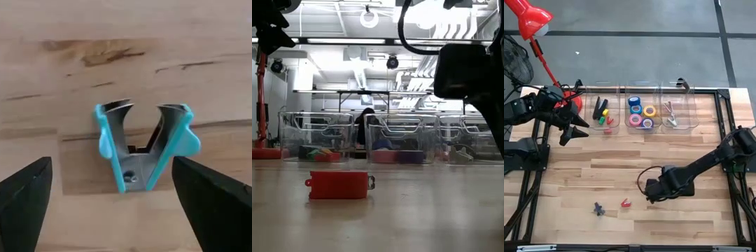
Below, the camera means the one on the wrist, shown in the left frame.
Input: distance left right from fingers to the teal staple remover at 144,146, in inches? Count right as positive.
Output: 0.8
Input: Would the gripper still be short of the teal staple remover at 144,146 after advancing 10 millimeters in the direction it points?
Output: Yes.
